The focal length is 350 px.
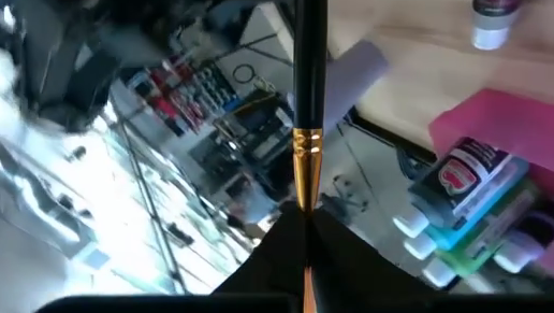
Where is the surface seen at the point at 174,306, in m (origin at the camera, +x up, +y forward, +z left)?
(-0.015, 0.035, 0.010)

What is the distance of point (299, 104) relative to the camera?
0.315ft

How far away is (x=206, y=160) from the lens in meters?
4.588

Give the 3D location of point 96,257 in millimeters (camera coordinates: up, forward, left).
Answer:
(-1121, 3800, 2010)

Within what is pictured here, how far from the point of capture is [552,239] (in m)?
0.368

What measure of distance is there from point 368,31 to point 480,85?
0.160 meters

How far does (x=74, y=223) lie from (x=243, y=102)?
8.254ft

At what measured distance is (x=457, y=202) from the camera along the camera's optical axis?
1.105 ft

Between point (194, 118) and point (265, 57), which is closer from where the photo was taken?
point (265, 57)

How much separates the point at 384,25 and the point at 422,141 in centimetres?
21.4

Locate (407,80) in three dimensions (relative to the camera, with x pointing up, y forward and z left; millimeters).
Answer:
(102, 470, -175)

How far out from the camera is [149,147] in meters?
4.947

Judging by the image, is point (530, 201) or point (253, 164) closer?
point (530, 201)

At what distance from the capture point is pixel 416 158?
0.575 metres

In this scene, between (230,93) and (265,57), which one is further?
(230,93)

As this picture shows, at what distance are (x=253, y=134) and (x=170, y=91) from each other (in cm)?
149.3

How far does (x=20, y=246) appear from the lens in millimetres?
3200

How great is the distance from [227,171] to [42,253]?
7.137 feet

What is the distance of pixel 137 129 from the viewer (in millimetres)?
4979

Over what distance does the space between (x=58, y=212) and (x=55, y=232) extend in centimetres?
21.6

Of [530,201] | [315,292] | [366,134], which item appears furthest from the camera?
[366,134]

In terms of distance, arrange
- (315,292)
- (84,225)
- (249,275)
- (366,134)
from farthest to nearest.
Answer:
(84,225) > (366,134) > (315,292) > (249,275)

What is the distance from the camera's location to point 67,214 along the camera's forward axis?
3661 mm
